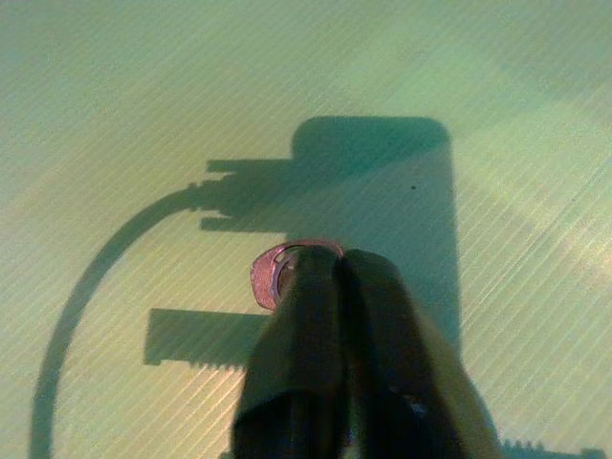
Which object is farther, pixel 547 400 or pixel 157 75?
pixel 157 75

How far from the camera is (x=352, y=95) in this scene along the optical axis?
0.451ft

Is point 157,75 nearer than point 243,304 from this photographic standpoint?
No

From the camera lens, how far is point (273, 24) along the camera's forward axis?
14.8cm

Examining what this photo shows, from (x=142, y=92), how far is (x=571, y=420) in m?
0.175

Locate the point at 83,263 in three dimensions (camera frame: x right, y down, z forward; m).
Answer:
(-0.076, 0.012, 0.130)

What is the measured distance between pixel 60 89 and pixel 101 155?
0.039 meters

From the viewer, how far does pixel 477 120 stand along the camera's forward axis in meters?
0.130

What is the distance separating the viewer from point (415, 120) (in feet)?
0.434

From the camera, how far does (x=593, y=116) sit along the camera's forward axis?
0.412 ft

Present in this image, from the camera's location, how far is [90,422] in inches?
4.57

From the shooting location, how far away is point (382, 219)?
12.5 centimetres

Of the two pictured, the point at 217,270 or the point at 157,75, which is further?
the point at 157,75

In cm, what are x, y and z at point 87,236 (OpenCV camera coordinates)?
(-7.6, 0.3, 13.3)

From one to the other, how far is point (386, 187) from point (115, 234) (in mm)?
93

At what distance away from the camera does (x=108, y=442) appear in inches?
4.49

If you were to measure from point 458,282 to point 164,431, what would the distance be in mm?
98

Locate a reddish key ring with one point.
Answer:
(273, 277)
